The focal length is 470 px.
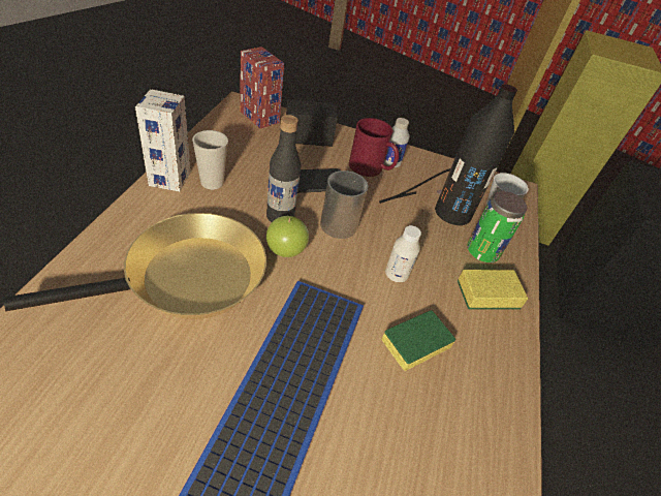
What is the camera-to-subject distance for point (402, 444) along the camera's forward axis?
68.7 cm

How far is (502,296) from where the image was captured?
87.6 centimetres

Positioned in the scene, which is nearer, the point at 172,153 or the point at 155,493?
the point at 155,493

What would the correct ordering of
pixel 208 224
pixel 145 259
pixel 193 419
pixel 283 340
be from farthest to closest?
pixel 208 224, pixel 145 259, pixel 283 340, pixel 193 419

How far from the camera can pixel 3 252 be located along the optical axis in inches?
69.70

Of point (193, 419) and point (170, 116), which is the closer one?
point (193, 419)

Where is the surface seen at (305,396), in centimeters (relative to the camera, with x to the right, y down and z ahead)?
(-3.8, 22.3, 69.9)

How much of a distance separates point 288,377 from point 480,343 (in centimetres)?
35.6

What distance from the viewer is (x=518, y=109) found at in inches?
95.38

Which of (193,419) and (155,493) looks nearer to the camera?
(155,493)

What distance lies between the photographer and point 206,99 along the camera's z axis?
8.968 ft

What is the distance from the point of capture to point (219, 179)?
1003 millimetres

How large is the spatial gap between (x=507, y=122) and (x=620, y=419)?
53.15 inches

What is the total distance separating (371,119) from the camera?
1.112m

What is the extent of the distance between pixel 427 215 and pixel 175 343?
2.003 ft

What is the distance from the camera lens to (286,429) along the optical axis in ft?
2.168

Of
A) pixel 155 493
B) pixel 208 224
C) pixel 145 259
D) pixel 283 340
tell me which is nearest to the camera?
pixel 155 493

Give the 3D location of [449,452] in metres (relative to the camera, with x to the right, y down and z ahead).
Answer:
(0.177, 0.302, 0.690)

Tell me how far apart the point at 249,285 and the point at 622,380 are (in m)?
1.635

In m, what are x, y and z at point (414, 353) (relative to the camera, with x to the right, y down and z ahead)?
(0.139, 0.175, 0.767)

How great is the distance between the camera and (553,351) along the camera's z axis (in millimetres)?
1828

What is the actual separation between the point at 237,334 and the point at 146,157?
42.6cm

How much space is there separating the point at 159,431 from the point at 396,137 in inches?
31.63
